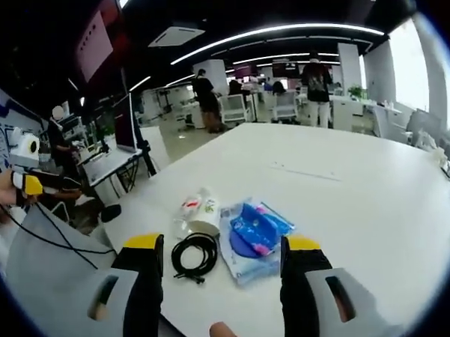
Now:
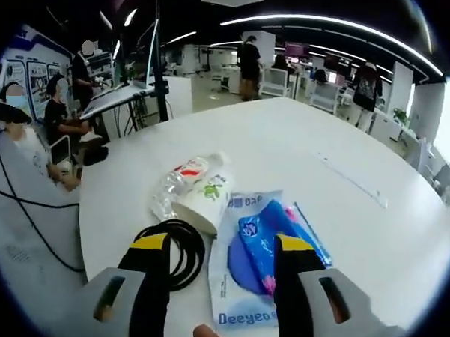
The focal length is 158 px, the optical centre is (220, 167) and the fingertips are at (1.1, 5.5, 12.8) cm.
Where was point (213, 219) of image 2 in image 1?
[215, 224]
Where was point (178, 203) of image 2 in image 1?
[191, 222]
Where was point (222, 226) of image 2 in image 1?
[221, 228]
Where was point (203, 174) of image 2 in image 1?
[200, 203]
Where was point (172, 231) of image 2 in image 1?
[193, 241]
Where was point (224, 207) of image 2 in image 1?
[219, 217]
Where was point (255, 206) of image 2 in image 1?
[237, 211]
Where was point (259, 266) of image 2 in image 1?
[250, 242]
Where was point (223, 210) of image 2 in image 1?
[219, 219]
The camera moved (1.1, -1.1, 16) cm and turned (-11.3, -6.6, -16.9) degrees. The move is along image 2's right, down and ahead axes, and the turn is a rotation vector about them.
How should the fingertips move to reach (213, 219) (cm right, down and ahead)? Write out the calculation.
In image 1: (215, 224)
Lens distortion: too large to triangulate
Estimated depth: about 19.1 cm
Right of the camera = (x - centre x) * depth / focal length = (213 - 220) * 19.1 / 158 = -0.8 cm
Down from the camera = (y - centre y) * depth / focal length = (219 - 167) * 19.1 / 158 = 6.3 cm
Offset = (right, down, depth) - fingertips = (-0.8, 6.3, 19.1) - (1.1, 5.5, 12.8) = (-1.9, 0.8, 6.3) cm
If I closed now, would that point be between the fingertips? no
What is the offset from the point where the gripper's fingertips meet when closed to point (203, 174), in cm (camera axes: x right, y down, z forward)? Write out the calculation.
In image 1: (200, 203)
Lens distortion: small
Without the rotation = (200, 203) rotated by (11.3, 6.6, 16.9) degrees = (214, 167)
Shift in x = 214 - 203 = 11 px
Pixels from centre = 214 - 220 = -6 px
Depth = (focal length * move right - pixels from centre * move ahead) / shift = (158 * 1.1 - (-6) * 16) / 11 = (173.8 - (-96)) / 11 = 269.8 / 11 = 24.5 cm
Right of the camera = (x - centre x) * depth / focal length = (203 - 220) * 24.5 / 158 = -2.6 cm
Down from the camera = (y - centre y) * depth / focal length = (174 - 167) * 24.5 / 158 = 1.1 cm
Offset = (right, down, depth) - fingertips = (-2.6, 1.1, 24.5) - (1.1, 5.5, 12.8) = (-3.7, -4.4, 11.7) cm
If I closed now, would that point be between the fingertips? no
